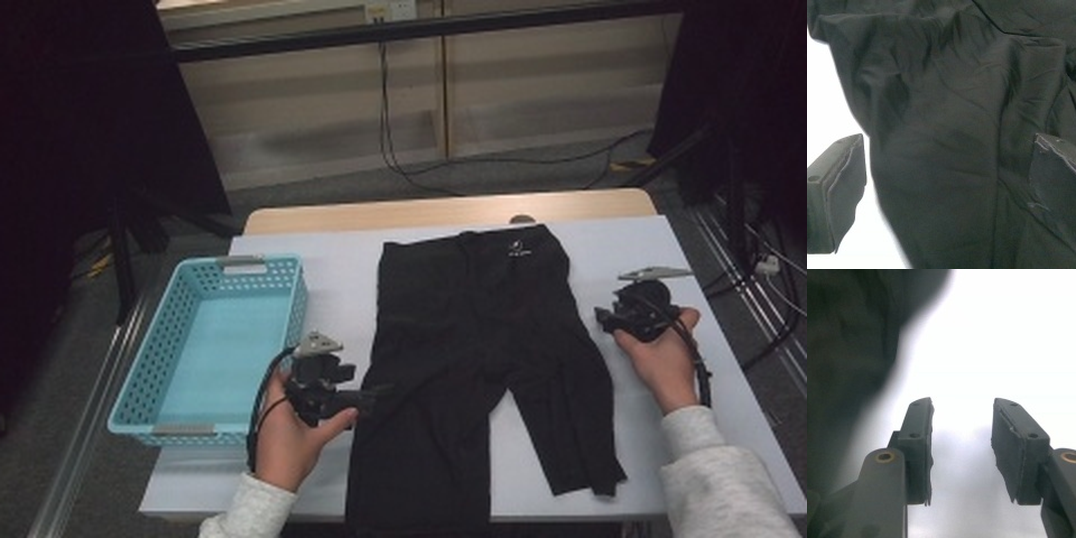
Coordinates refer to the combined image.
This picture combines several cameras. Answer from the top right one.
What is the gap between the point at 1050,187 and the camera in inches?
3.44

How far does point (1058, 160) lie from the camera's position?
3.29 inches

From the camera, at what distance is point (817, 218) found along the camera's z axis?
0.066 m

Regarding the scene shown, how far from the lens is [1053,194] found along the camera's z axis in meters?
0.086

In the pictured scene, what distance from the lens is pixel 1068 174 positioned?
0.078 meters

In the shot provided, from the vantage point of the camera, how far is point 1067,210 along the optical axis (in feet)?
0.260

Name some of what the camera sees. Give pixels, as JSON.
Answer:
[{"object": "black shorts", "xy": [955, 112]}]
